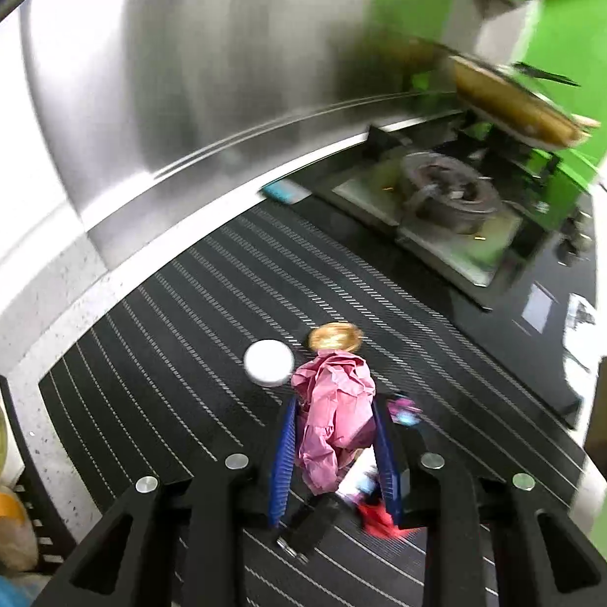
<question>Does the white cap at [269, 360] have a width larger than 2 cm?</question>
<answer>Yes.</answer>
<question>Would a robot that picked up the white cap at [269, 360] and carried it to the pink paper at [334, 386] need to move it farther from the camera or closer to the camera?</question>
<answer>closer</answer>
